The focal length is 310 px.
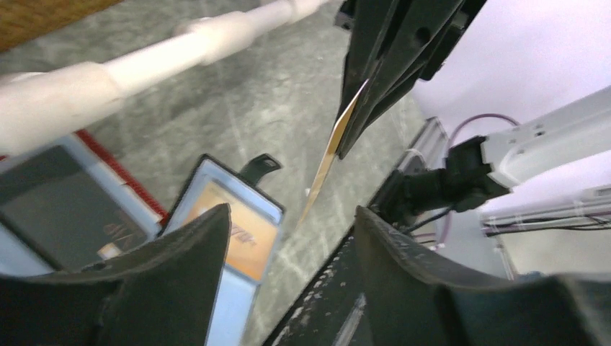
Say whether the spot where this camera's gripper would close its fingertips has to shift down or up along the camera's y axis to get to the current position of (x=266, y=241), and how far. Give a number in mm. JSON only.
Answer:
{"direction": "down", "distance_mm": 45}

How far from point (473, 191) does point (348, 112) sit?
321 millimetres

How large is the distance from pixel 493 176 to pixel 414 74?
266 mm

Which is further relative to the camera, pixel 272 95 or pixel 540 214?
pixel 540 214

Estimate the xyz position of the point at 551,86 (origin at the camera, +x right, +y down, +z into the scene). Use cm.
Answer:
(46.3, -16.5, 57.6)

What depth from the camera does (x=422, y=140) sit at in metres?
0.635

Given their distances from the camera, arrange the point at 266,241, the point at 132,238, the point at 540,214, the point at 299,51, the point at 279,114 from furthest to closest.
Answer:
the point at 540,214
the point at 299,51
the point at 279,114
the point at 266,241
the point at 132,238

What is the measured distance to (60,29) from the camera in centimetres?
23.2

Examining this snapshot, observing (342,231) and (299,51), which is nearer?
(342,231)

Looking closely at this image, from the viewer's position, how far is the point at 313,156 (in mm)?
391

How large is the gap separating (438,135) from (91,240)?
686mm

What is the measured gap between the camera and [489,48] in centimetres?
59.9

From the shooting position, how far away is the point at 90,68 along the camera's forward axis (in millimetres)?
183

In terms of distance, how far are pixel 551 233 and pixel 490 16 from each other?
2.125 feet

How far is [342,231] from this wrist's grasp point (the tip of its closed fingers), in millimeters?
254

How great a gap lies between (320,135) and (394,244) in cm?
32.4

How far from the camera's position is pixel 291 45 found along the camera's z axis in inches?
16.72

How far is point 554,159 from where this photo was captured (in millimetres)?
354

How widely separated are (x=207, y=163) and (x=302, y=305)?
17.1 cm

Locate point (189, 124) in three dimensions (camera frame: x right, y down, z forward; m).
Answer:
(-0.106, -0.046, 0.285)

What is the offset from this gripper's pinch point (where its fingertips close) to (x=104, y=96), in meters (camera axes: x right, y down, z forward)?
(-0.114, -0.065, 0.036)

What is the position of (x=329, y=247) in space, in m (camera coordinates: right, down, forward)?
(0.029, 0.086, 0.367)

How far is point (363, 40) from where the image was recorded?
16.1 centimetres

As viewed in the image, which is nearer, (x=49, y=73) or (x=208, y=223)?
(x=208, y=223)

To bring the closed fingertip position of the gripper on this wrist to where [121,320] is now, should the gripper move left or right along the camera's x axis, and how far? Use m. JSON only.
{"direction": "left", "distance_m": 0.034}

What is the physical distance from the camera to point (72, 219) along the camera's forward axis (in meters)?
0.198

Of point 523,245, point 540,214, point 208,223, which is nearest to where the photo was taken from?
point 208,223
